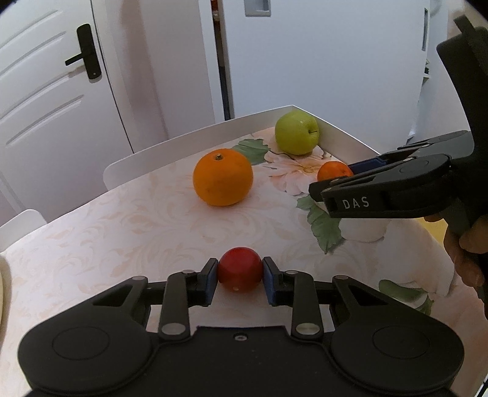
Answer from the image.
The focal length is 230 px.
(1) In a re-render with exponential distance fog, which would show stronger contrast, the large orange at (222, 174) or the small red fruit at (239, 269)?
Solution: The small red fruit
(2) If this photo were mirrored by mistake, on which side of the large orange at (222, 174) would the green apple appear, right or left?
Solution: Left
(3) If the green apple and the large orange at (222, 174) traded places, would the large orange at (222, 174) then be on the left or right of the green apple in the photo?
Solution: Right
(4) If the green apple and the small red fruit at (239, 269) swapped places, would the green apple end up farther from the camera than it is now?
Solution: No
(5) In OpenGL-style texture coordinates with v = 0 at the bottom of the image, which has the greater v, the small red fruit at (239, 269) or the green apple?
Solution: The green apple
